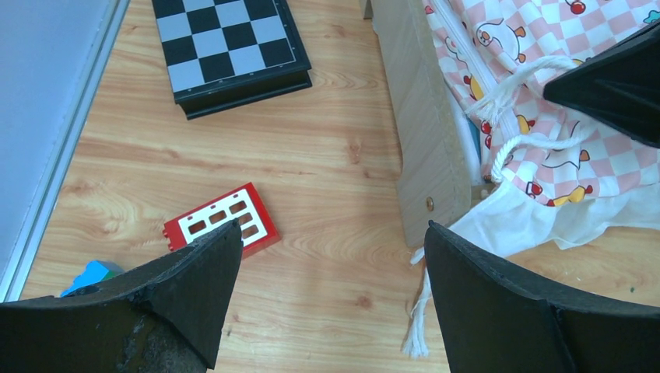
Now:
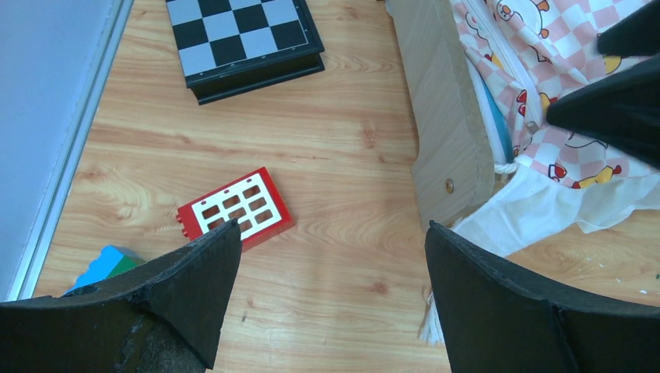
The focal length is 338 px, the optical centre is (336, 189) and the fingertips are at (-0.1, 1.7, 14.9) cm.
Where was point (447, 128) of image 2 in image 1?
[427, 148]
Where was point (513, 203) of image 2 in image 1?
[492, 217]
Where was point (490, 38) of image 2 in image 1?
[469, 61]
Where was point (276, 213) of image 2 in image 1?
[262, 228]
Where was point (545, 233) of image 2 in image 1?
[519, 248]
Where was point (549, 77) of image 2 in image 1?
[526, 100]
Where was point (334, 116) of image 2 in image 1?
[320, 132]
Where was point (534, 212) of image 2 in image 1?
[510, 227]
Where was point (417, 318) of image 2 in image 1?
[400, 332]
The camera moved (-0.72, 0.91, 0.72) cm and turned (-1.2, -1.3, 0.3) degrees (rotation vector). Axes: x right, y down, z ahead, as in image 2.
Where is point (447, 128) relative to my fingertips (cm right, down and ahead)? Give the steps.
Same point in image 1: (427, 148)
Lens distortion: small
Corrected for the turn = (427, 148) rotated by (1.2, 1.3, -0.3) degrees = (435, 140)
Parallax in x = 435 - 447 = -12 px
Pixels from centre = 435 - 336 = 99 px
Depth = (focal length * move right - pixels from centre * move ahead) / parallax = (338 * (-0.72) - 99 * 0.72) / (-12) = (-243.36 - 71.28) / (-12) = -314.64 / (-12) = 26.2 cm
Right of the camera = (x - centre x) * depth / focal length = (447 - 336) * 26.2 / 338 = 8.6 cm
Down from the camera = (y - centre y) * depth / focal length = (128 - 189) * 26.2 / 338 = -4.7 cm
From the fingertips = (right, down, depth) - fingertips = (8.6, -4.7, 26.2) - (-0.1, 1.7, 14.9) = (8.7, -6.4, 11.3) cm
Between the fingers? no
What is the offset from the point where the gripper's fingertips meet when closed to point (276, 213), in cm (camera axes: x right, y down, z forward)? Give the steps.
Same point in image 1: (262, 228)
Lens distortion: small
Corrected for the turn = (262, 228) rotated by (1.2, 1.3, -0.3) degrees = (270, 221)
Parallax in y = 221 - 213 = 8 px, too small to triangulate
Depth by eye ≈ 32.9 cm
Right of the camera = (x - centre x) * depth / focal length = (276 - 336) * 32.9 / 338 = -5.8 cm
Down from the camera = (y - centre y) * depth / focal length = (213 - 189) * 32.9 / 338 = 2.3 cm
From the fingertips = (right, down, depth) - fingertips = (-5.8, 2.3, 32.9) - (-0.1, 1.7, 14.9) = (-5.7, 0.6, 18.0) cm
Between the fingers? no
